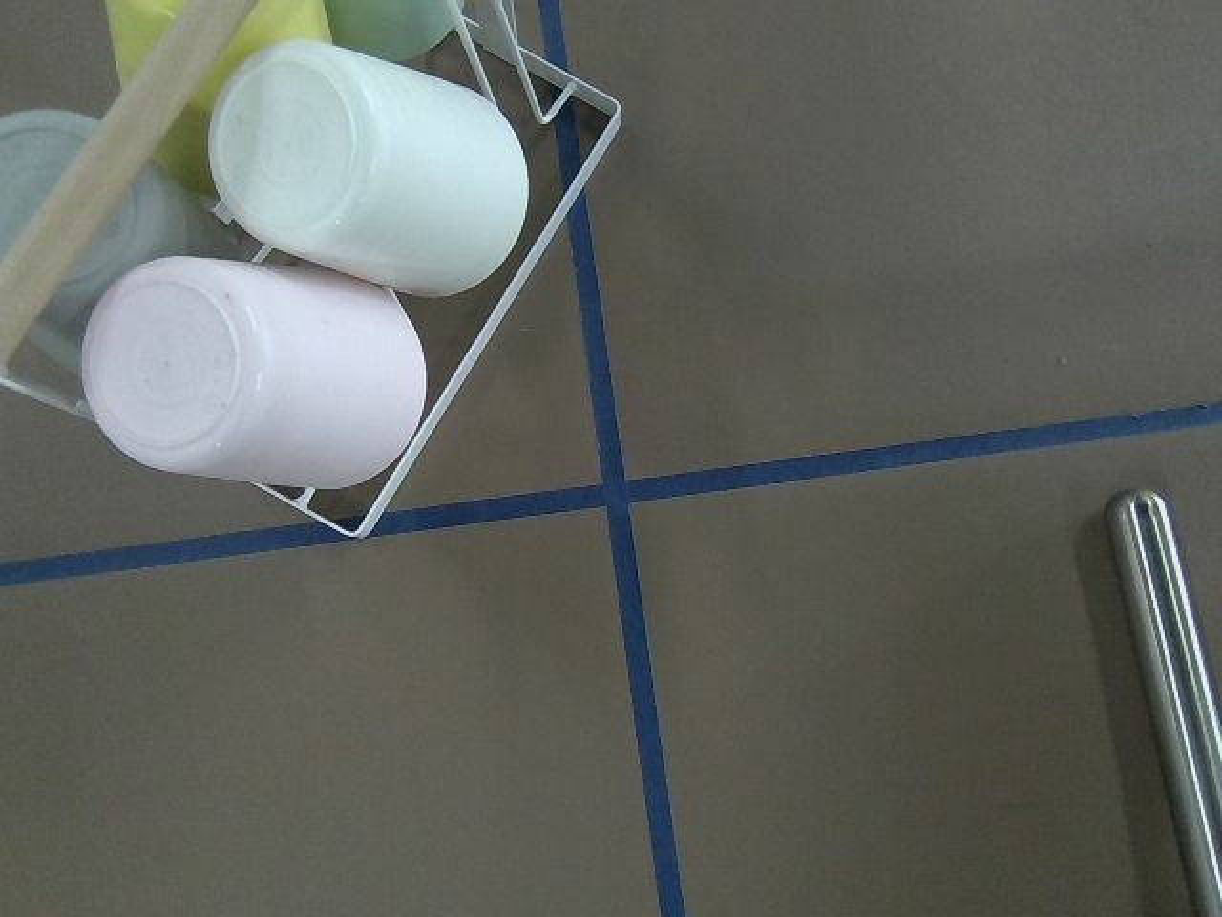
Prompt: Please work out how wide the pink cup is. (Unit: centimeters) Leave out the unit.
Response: 5.9

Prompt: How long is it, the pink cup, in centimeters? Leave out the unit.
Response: 9.7

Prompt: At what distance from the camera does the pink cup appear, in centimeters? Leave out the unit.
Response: 22.7

